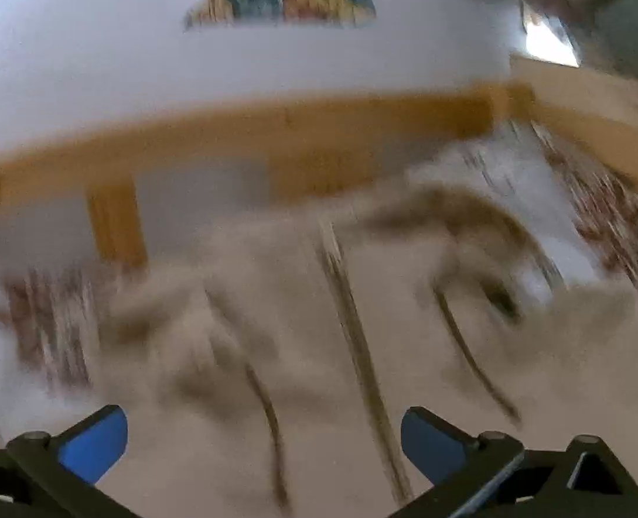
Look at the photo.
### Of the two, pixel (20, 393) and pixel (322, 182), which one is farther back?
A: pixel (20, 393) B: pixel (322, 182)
B: pixel (322, 182)

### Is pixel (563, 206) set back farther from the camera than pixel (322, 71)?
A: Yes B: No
B: No

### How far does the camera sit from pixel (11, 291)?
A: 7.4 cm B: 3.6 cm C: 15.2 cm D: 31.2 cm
D: 31.2 cm

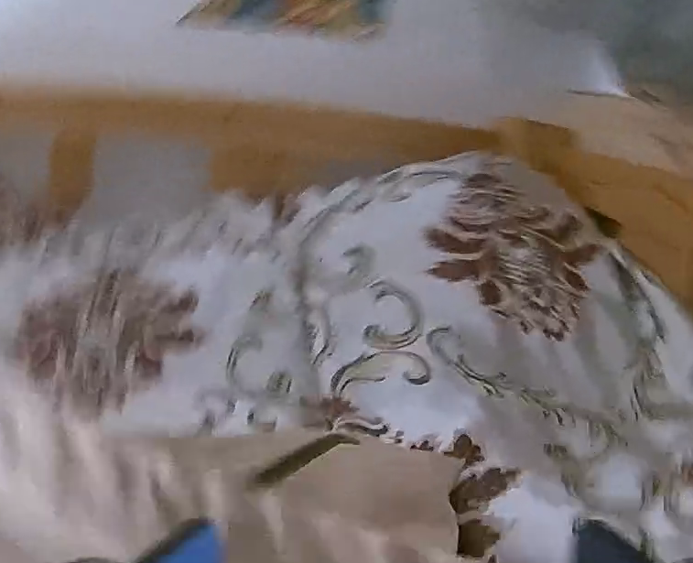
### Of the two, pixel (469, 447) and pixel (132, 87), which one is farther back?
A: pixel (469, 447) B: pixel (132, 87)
B: pixel (132, 87)

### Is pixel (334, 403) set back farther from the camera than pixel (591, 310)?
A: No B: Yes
A: No

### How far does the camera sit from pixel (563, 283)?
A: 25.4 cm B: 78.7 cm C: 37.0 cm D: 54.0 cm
D: 54.0 cm

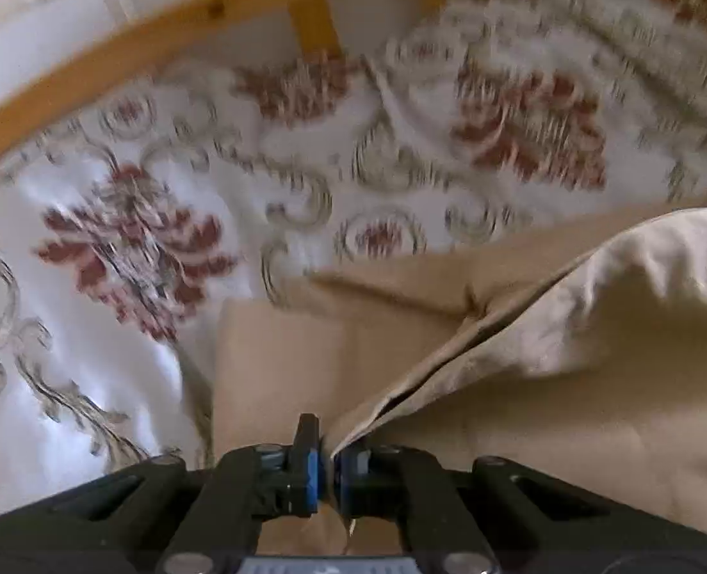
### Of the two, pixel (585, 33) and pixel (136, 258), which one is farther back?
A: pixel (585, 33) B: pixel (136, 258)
A: pixel (585, 33)

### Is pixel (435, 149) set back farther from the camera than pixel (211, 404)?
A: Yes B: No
A: Yes

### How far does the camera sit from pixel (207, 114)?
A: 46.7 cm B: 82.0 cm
A: 46.7 cm

